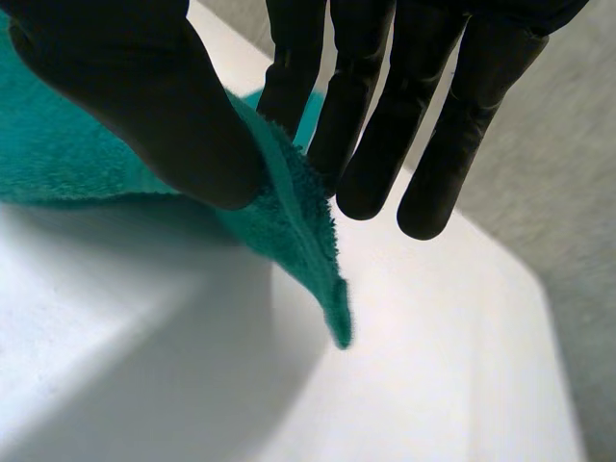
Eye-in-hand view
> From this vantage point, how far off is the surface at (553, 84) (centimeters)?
The depth of the surface at (553, 84) is 53.3 cm.
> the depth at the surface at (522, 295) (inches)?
In camera coordinates, the surface at (522, 295) has a depth of 21.4 in.
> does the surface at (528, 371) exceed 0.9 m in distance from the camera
No.
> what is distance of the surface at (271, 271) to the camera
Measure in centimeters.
The estimated depth of the surface at (271, 271) from the camera is 28.1 cm.
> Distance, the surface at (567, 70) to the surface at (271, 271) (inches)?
Measured in 3D, the distance from the surface at (567, 70) to the surface at (271, 271) is 20.5 in.
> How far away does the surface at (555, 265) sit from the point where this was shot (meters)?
The depth of the surface at (555, 265) is 0.623 m.
